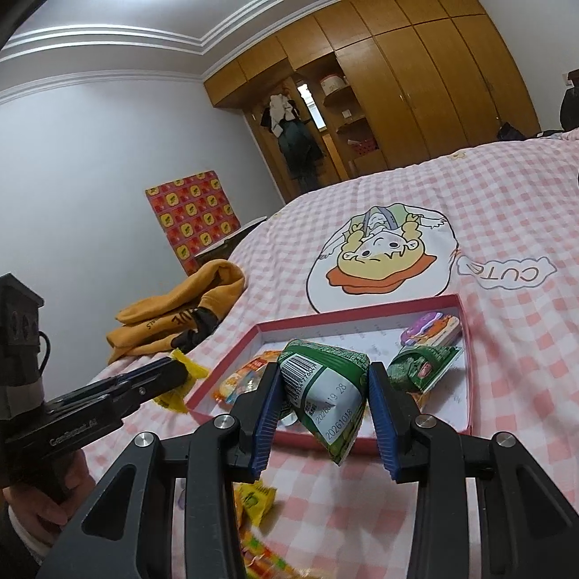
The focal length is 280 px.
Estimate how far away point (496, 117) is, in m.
1.73
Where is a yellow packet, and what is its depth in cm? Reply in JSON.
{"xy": [184, 360], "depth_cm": 18.1}
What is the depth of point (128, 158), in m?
1.51
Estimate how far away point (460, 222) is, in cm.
44.8
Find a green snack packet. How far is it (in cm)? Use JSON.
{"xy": [326, 400], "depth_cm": 10.5}
